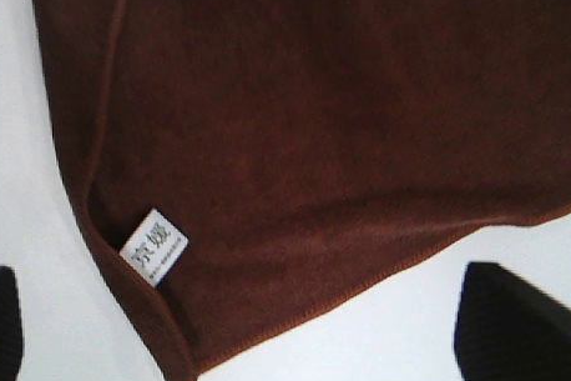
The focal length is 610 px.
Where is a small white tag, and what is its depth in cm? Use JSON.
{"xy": [155, 247], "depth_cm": 32.4}
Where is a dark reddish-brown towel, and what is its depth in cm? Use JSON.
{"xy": [343, 73], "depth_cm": 33.7}
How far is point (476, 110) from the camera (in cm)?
35.0
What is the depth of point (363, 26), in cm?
33.6
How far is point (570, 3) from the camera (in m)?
0.352
